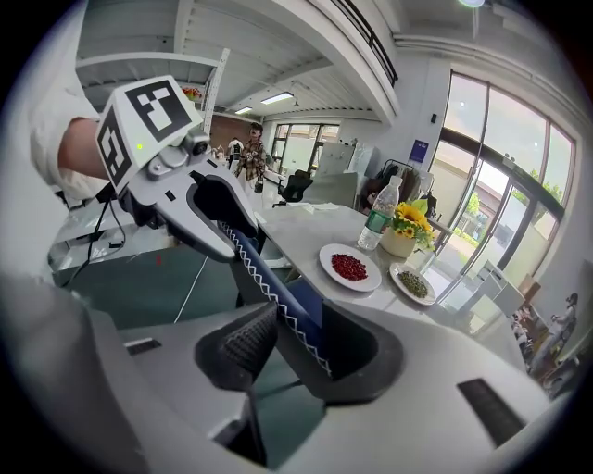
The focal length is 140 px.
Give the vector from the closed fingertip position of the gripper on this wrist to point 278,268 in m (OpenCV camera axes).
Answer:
(-0.167, 0.289, 1.149)

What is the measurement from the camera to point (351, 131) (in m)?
3.073

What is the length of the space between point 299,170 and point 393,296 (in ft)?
9.179

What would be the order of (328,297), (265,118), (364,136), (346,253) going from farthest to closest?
(265,118)
(364,136)
(346,253)
(328,297)

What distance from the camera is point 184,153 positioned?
10.6cm

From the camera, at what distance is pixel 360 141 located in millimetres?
2961

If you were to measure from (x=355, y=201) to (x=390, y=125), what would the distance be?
6.623 ft

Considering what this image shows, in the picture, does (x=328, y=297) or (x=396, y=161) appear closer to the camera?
(x=328, y=297)

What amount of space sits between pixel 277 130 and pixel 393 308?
21.739 feet

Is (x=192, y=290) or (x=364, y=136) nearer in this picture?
(x=192, y=290)

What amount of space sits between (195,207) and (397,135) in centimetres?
383.1

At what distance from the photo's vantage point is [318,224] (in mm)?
489

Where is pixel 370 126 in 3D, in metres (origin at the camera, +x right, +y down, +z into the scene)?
(1.785, -2.589, 2.709)

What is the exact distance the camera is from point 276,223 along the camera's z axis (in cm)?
42.2

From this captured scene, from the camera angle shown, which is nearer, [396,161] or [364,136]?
[396,161]

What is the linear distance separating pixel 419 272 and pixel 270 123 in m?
6.720

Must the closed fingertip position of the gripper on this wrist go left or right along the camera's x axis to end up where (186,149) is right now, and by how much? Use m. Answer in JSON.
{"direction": "left", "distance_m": 0.102}

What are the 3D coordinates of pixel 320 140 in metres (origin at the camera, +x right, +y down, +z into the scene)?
(0.745, -2.993, 4.052)

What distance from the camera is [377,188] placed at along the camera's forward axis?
2.607 meters

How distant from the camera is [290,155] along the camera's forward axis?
498.2 cm

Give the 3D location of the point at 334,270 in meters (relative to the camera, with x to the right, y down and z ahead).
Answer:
(0.078, 0.082, 0.284)

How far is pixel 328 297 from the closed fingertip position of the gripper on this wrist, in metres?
0.152

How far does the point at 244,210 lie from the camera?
0.557ft

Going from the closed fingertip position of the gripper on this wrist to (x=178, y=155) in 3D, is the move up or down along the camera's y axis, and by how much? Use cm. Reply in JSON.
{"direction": "up", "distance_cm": 12.8}

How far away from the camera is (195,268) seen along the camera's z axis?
98.9 cm

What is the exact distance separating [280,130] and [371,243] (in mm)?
6384

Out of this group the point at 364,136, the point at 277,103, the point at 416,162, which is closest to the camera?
the point at 416,162
